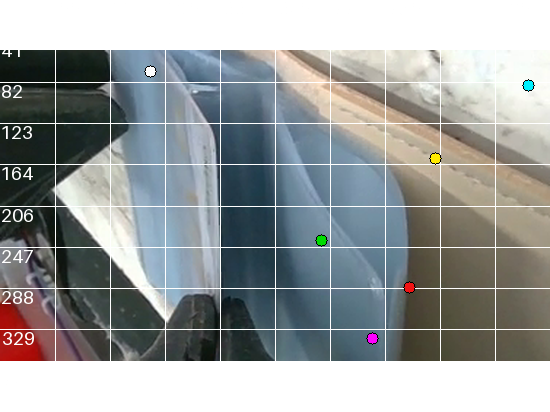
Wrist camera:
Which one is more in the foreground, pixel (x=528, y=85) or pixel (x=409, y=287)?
pixel (x=528, y=85)

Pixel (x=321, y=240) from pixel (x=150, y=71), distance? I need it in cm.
7.0

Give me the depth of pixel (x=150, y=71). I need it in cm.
16.3

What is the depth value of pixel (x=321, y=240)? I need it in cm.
12.5

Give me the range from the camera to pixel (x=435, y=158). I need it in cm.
10.2

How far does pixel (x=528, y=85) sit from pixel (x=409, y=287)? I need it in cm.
4.4

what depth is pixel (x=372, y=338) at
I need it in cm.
11.7

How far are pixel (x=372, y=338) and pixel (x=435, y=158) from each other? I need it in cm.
3.6

